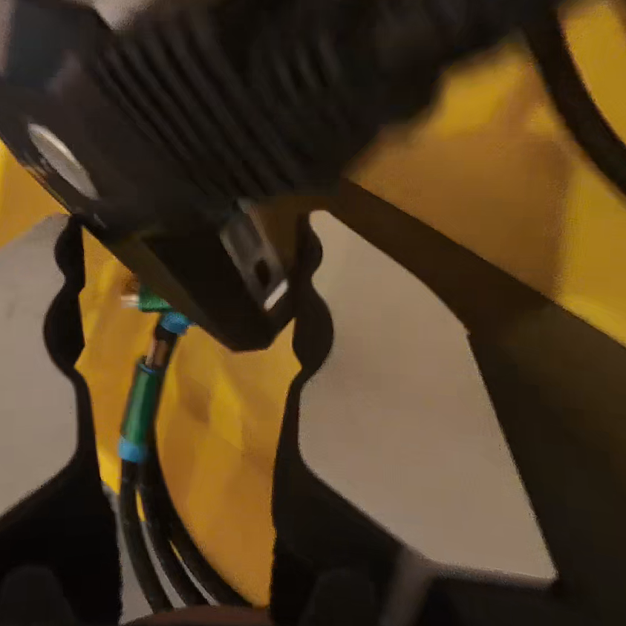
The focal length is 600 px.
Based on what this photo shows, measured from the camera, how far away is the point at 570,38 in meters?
0.17

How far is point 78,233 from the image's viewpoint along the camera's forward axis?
11.3cm

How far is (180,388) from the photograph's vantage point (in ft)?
0.91

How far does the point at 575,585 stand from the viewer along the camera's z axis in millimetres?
69

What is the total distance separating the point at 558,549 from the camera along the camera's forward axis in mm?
72

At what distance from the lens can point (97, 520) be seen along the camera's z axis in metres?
0.08

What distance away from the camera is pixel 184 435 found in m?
0.28
